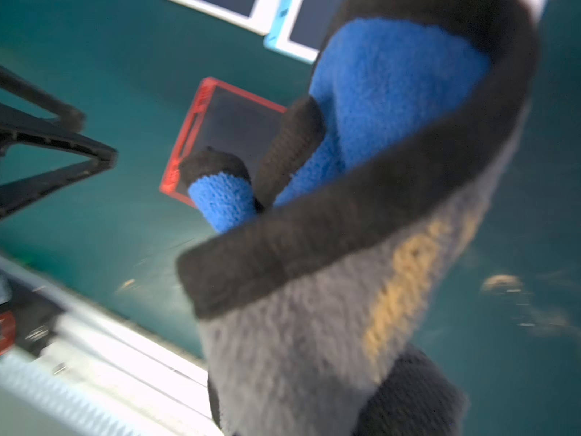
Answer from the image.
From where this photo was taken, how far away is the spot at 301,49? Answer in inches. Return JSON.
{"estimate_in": 11.6}
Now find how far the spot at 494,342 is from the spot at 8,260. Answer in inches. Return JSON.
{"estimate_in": 24.3}
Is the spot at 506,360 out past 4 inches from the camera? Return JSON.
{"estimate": true}
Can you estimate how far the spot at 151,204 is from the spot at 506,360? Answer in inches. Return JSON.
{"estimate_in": 17.6}
